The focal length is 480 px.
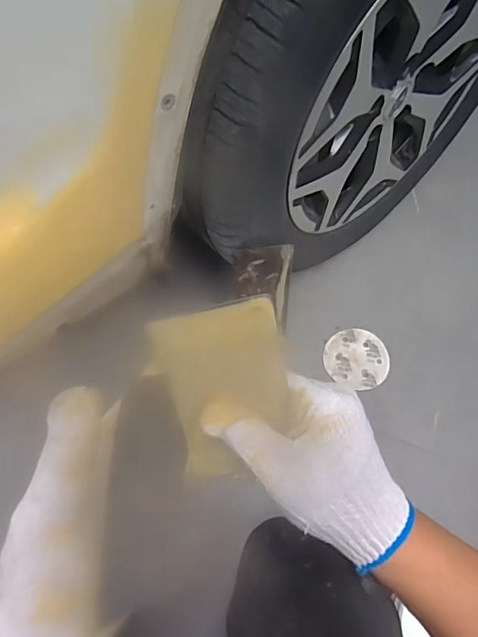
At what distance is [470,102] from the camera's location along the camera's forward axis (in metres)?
0.944

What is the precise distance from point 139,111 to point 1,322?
0.230m

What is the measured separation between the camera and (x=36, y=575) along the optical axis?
8.35 inches

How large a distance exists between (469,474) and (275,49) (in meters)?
0.757

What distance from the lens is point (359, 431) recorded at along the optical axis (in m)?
0.283

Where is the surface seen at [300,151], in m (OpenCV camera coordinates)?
(0.079, -0.216, 0.618)

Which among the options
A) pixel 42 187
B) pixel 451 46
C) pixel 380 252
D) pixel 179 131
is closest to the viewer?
pixel 42 187

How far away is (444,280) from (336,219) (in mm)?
308

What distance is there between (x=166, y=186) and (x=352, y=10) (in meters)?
0.265

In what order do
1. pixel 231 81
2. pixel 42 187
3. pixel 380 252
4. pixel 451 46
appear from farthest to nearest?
pixel 380 252, pixel 451 46, pixel 231 81, pixel 42 187

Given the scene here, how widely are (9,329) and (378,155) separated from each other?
25.80 inches

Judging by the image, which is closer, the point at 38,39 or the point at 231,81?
the point at 38,39

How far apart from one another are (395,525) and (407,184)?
850mm

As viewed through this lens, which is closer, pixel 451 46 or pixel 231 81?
pixel 231 81

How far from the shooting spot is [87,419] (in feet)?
0.682

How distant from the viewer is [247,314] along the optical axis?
25.4 cm

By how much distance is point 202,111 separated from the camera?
0.536 metres

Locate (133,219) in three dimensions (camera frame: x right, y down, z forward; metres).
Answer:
(-0.106, -0.099, 0.481)

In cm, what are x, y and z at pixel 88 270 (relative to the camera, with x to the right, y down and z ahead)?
(-15.4, -4.8, 48.8)

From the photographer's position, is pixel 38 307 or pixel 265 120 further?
pixel 265 120

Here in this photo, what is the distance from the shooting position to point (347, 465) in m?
0.278

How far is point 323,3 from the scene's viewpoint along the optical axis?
1.500 feet

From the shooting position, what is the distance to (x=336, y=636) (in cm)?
47.7
